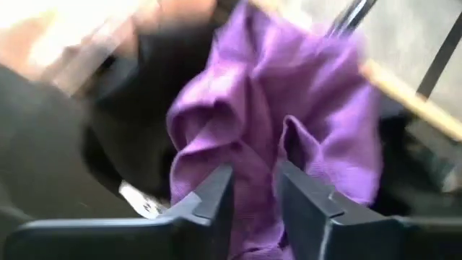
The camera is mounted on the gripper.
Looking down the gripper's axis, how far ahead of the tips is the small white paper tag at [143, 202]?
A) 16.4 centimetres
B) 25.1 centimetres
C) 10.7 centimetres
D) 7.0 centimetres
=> D
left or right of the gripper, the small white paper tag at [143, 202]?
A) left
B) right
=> A
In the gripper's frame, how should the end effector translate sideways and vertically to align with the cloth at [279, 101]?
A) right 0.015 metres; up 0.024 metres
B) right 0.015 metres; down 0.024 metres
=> A
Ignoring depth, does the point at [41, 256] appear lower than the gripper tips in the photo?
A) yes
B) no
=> A
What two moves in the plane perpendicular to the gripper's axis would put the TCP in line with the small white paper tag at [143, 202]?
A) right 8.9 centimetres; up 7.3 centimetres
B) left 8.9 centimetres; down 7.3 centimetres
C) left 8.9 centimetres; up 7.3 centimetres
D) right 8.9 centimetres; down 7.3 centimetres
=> B
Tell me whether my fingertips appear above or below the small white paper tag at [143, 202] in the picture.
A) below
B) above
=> B
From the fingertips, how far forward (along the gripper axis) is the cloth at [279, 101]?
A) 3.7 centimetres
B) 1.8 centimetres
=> A
